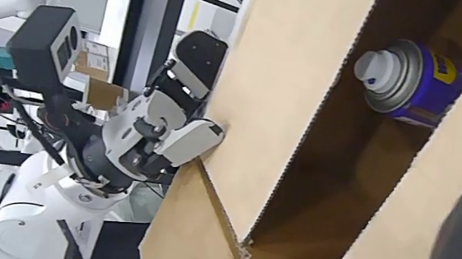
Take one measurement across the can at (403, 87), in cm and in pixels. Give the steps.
Actual size ≈ 4.4 cm
Edge pixels: (389, 117), (425, 47)
Size in pixels = √((425 - 389)² + (117 - 47)²) = 79 px
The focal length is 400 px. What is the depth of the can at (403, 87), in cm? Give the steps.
Distance = focal length · actual size / size in pixels = 400 · 4.4 / 79 = 22.3 cm
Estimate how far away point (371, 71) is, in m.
0.227
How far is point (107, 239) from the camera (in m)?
0.788
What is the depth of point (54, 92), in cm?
30.0
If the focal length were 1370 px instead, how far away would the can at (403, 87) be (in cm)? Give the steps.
Distance = focal length · actual size / size in pixels = 1370 · 4.4 / 79 = 76.3 cm
